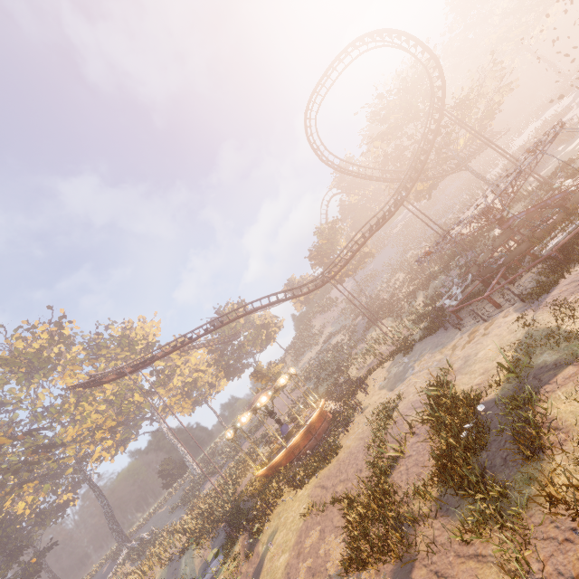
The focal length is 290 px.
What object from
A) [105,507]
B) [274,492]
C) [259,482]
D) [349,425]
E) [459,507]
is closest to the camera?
[459,507]

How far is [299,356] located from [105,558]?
49.4 meters

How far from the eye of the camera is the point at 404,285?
42.7m

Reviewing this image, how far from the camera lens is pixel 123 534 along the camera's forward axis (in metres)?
45.3

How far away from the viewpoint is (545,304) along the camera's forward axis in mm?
10094

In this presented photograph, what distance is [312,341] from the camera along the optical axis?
2537 inches

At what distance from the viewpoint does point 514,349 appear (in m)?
9.49

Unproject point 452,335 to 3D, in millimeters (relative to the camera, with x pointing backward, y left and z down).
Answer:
(-16250, -9166, 2564)

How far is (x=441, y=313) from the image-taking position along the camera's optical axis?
68.1 ft

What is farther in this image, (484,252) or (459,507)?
(484,252)

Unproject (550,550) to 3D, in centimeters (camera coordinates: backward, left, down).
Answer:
(-445, -401, 401)

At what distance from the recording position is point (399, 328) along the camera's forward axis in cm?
2805

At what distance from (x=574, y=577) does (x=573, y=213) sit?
13680 millimetres

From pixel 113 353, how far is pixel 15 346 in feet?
50.8

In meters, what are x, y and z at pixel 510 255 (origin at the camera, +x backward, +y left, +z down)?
(-14.89, -11.38, -1.74)

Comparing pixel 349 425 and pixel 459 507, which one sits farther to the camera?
pixel 349 425

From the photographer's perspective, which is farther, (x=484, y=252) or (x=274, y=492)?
(x=484, y=252)

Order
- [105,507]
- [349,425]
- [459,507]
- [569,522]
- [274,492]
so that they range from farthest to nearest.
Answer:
1. [105,507]
2. [349,425]
3. [274,492]
4. [459,507]
5. [569,522]

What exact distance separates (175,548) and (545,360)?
31.5 meters

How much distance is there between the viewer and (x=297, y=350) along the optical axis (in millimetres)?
66625

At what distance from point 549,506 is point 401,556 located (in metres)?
3.47

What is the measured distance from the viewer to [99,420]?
143ft

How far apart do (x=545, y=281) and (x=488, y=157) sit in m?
66.6
